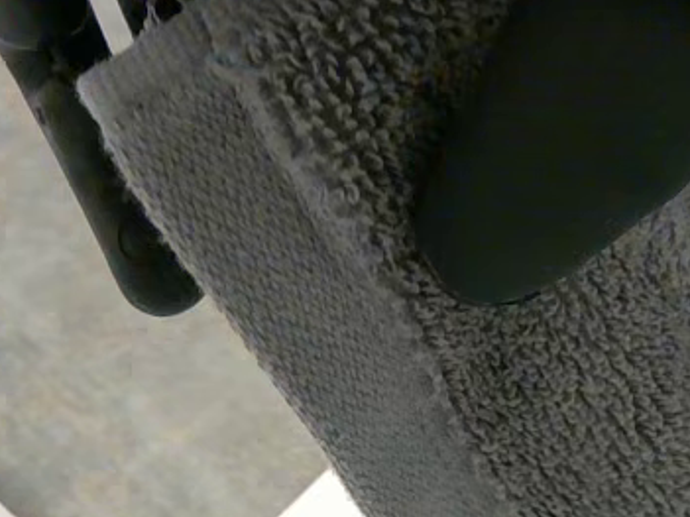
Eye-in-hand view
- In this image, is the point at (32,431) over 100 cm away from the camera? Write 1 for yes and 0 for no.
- 0
